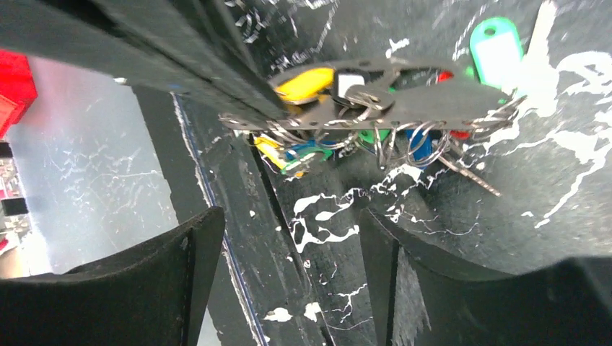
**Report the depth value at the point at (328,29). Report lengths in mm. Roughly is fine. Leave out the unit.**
224

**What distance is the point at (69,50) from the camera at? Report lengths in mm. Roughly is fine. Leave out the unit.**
109

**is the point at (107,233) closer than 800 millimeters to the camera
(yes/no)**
Yes.

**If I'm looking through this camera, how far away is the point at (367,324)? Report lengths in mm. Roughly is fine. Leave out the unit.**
225

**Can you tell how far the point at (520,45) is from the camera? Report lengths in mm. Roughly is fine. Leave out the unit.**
167

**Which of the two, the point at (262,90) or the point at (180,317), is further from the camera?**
point at (262,90)

